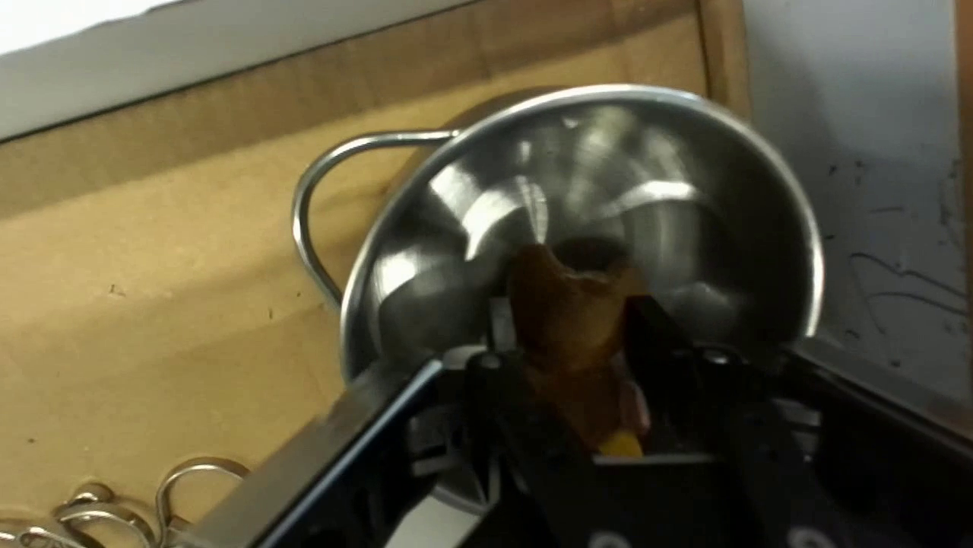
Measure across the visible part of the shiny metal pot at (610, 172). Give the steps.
Physical size ~ 14.2 cm
Edge pixels: (297, 245), (808, 205)
Size in pixels = sqrt((808 - 297)**2 + (245 - 205)**2) = 513 px
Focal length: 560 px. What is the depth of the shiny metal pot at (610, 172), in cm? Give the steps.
Distance from the camera = focal length * physical size / size in pixels = 560 * 14.2 / 513 = 15.5 cm
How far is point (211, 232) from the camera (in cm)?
16.8
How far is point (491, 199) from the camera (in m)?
0.167
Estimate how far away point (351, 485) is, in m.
0.093
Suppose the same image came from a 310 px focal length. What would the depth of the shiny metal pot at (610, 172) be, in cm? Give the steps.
Distance from the camera = focal length * physical size / size in pixels = 310 * 14.2 / 513 = 8.6 cm
